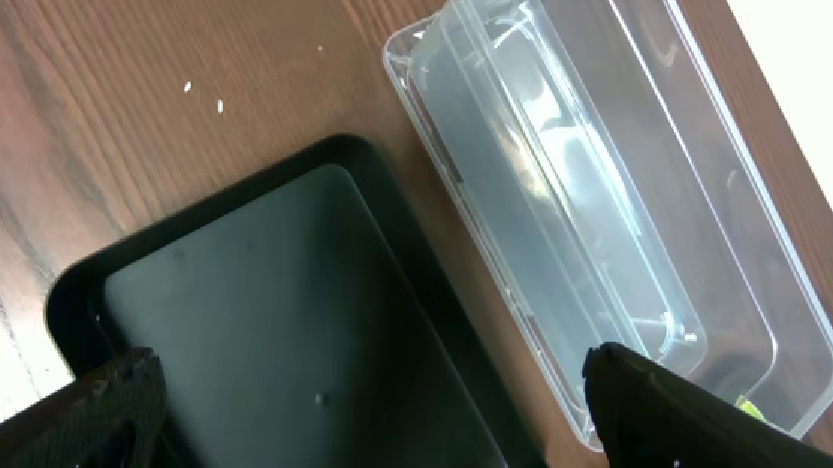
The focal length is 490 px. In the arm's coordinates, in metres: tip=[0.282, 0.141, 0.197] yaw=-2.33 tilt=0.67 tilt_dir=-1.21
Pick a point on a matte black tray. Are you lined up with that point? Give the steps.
Matte black tray: pixel (280, 289)
Where the gripper would land if it went straight down: (255, 300)
Offset right in the picture ≈ 0.015 m
Offset up in the picture ≈ 0.006 m
Picture right, in the arm's axes = (cos(yaw), sin(yaw)) = (cos(-2.33), sin(-2.33)) = (-0.688, -0.725)
Picture up, in the arm's axes = (-sin(yaw), cos(yaw)) = (0.725, -0.688)
Move = offset right · picture right + offset up · picture up = 0.015 · (-0.688, -0.725) + 0.006 · (0.725, -0.688) = (-0.006, -0.015) m
Goal = tip + move = (0.282, 0.141) + (-0.006, -0.015) = (0.276, 0.126) m
Length of the move = √((-0.006)² + (-0.015)²) = 0.016 m
Lined up (within 0.02 m)? 0.016 < 0.02, so yes
